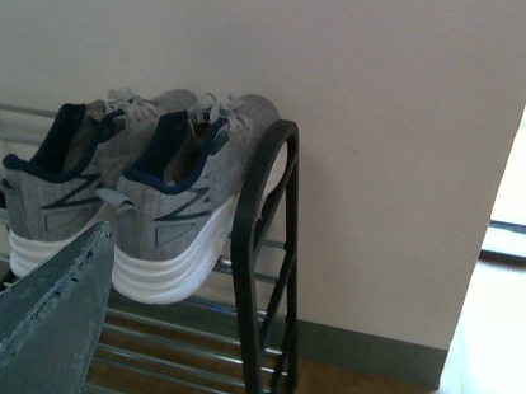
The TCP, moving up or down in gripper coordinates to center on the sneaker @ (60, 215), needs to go 207 millimetres down.
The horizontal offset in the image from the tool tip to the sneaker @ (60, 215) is 195 millimetres to the left.
